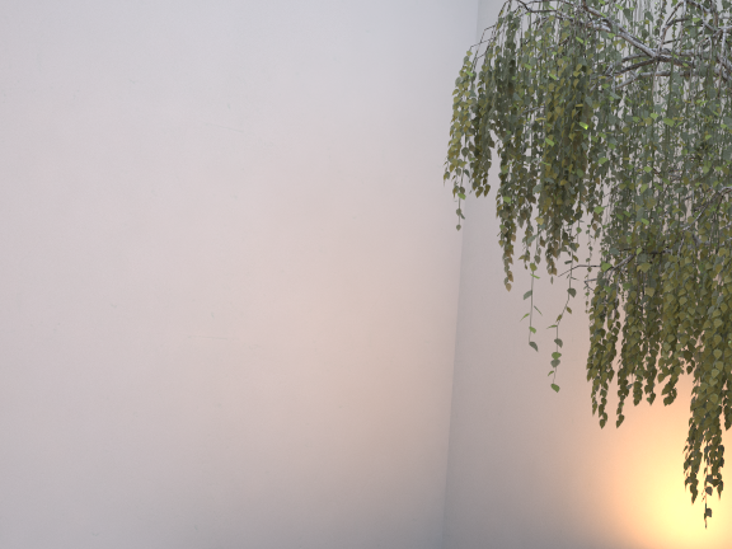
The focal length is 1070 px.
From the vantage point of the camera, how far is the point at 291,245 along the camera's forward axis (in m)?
4.93

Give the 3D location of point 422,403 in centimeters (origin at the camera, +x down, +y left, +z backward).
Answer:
(63, -28, -531)

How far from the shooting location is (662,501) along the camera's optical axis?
425 centimetres

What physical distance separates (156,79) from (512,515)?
243 centimetres

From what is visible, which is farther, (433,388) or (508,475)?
(433,388)

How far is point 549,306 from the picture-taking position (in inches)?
195

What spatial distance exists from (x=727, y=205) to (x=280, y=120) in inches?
105

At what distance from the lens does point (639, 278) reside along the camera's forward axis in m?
2.86

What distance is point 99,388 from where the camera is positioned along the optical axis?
4.38 meters

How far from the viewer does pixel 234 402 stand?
471 centimetres

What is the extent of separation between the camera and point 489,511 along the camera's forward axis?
5074 mm

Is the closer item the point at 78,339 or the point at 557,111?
the point at 557,111

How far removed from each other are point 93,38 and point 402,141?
4.84 ft

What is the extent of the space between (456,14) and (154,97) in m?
1.72

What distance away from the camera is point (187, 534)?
4.54 m

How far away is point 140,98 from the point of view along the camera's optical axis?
4574 millimetres

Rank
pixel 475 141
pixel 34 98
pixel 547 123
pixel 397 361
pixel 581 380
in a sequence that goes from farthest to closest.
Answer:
pixel 397 361 → pixel 581 380 → pixel 34 98 → pixel 475 141 → pixel 547 123

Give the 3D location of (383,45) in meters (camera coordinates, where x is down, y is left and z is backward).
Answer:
(-1.08, -0.08, -5.30)

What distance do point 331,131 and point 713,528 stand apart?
2490 millimetres

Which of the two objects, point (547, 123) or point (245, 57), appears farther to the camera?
point (245, 57)

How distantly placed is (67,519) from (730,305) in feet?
9.50

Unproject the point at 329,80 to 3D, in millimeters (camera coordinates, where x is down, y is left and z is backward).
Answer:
(-867, 162, -5108)

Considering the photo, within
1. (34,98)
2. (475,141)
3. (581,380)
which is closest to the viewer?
(475,141)
